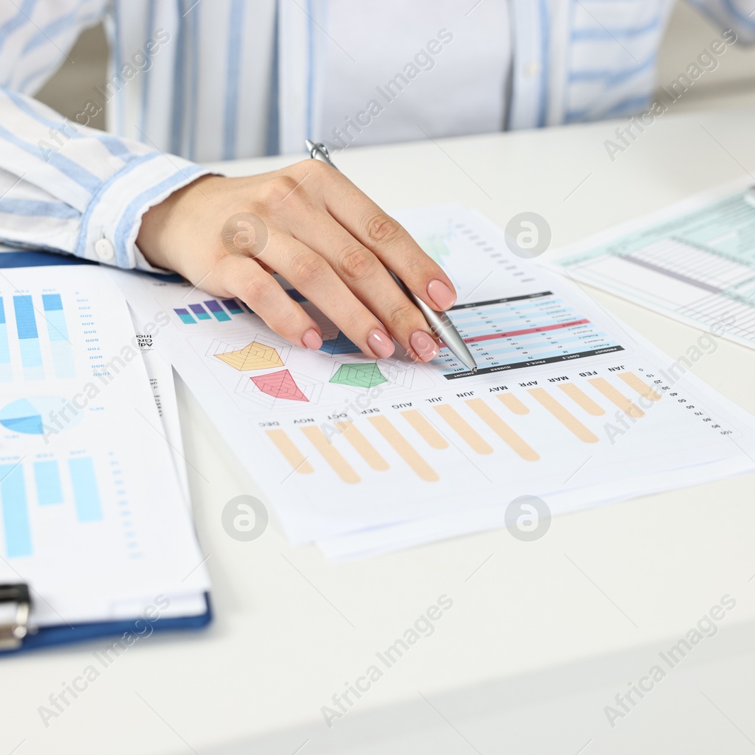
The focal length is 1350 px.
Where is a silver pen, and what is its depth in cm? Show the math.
Location: (427, 311)
Opposite edges: (307, 139), (472, 370)
Apparent span = sqrt((472 - 307)^2 + (370 - 139)^2) = 284 px
Real span ≈ 12.4 cm
Depth = focal length * real span / apparent span = 1350 * 12.4 / 284 = 58.9 cm
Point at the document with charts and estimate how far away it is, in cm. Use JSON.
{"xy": [446, 410], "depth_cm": 55.7}
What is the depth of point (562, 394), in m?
0.573
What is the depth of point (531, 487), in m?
0.519
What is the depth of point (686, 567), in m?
0.496
